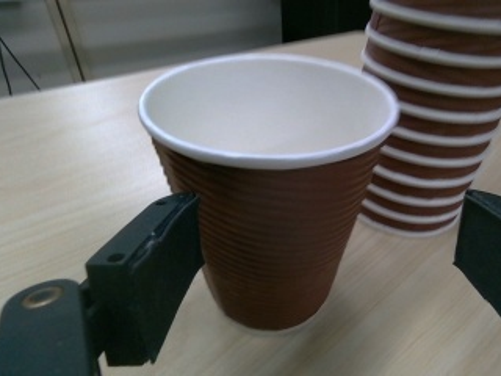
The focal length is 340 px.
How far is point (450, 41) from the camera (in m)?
0.15
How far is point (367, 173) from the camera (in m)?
0.12
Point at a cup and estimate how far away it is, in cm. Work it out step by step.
Location: (270, 124)
Edges: (204, 273), (289, 55)
Size in the image = sqrt((289 - 204)^2 + (273 - 55)^2) = 234 px
Actual size ≈ 10.7 cm
Depth = focal length * actual size / size in the image = 340 * 10.7 / 234 = 15.5 cm
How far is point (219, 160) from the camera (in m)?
0.10
